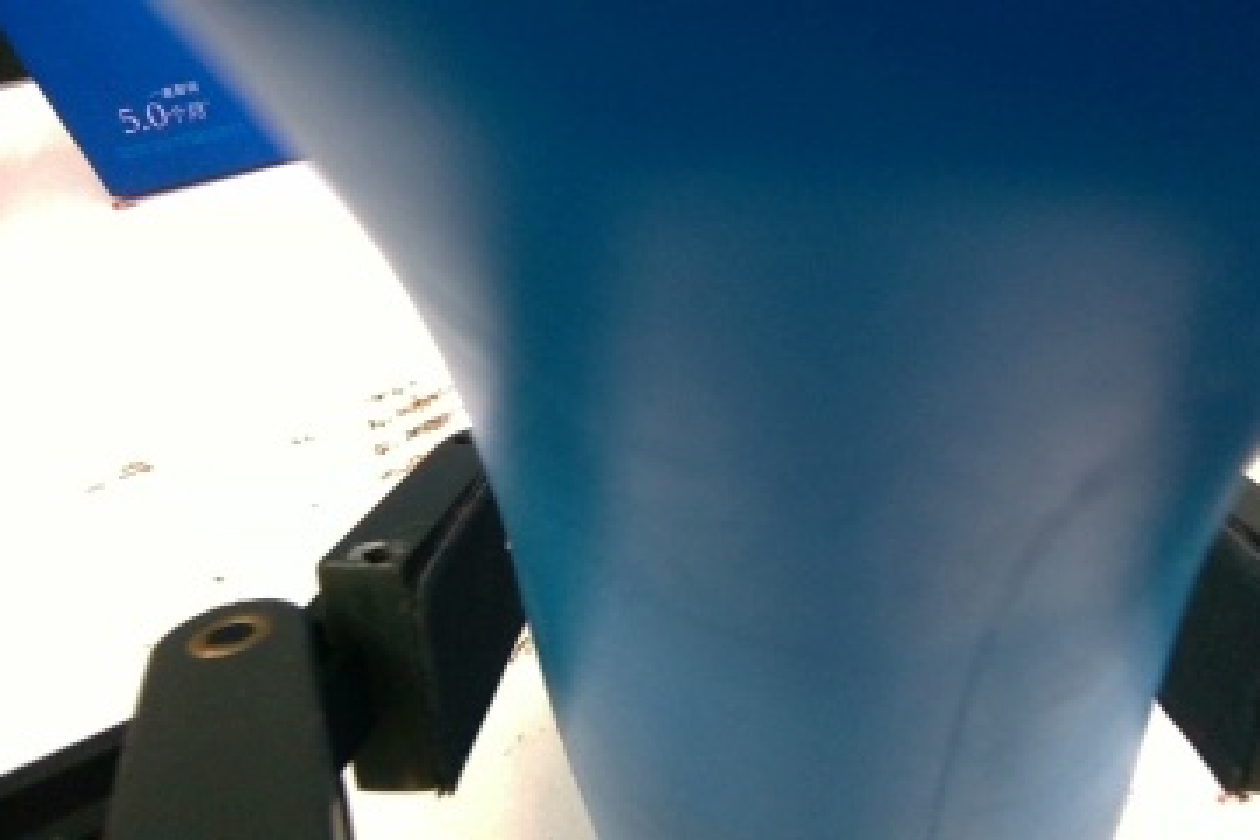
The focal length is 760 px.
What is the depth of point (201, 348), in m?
0.25
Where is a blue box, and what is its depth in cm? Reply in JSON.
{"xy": [152, 89], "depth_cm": 30.9}
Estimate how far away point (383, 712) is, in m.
0.07
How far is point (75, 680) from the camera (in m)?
0.16
